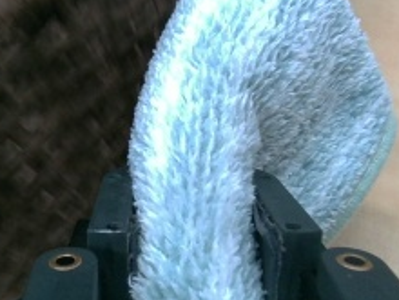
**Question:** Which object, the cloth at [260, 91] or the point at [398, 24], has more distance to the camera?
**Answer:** the point at [398, 24]

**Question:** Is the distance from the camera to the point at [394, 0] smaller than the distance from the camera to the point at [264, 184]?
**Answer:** no

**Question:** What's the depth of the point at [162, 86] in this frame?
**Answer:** 8.4 cm

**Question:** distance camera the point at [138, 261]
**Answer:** 7.6 cm

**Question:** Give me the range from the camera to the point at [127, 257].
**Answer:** 7.3 cm

